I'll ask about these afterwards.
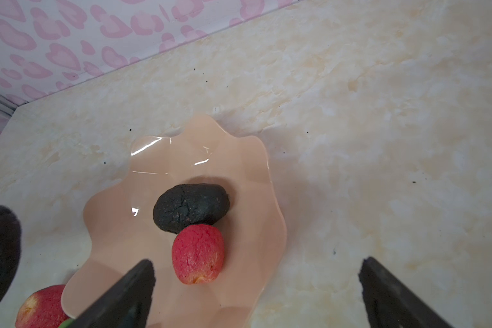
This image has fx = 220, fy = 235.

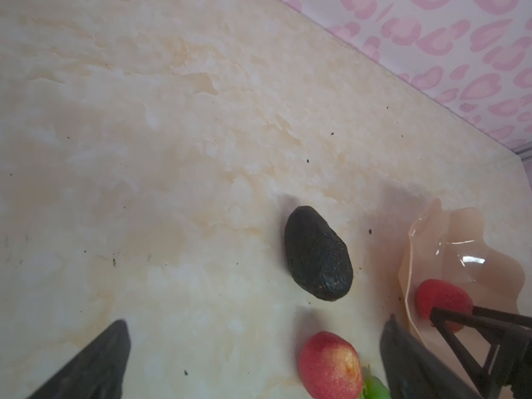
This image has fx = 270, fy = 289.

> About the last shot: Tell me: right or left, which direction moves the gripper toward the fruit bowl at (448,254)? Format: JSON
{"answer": "right"}
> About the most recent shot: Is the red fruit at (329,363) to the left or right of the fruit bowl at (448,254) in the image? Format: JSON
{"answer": "left"}
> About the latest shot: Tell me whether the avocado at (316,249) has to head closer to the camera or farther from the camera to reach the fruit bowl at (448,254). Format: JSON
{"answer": "farther"}
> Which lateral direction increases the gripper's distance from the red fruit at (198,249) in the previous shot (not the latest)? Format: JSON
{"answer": "right"}
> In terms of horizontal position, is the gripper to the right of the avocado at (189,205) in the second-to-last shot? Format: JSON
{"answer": true}
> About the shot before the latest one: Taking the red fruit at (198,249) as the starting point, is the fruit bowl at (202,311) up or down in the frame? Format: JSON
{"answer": "down"}
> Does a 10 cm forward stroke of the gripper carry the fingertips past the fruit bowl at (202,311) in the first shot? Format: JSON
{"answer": true}
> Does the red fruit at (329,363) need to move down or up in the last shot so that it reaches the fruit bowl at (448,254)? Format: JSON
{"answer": "up"}
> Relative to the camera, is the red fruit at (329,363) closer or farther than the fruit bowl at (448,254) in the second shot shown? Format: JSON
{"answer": "closer"}
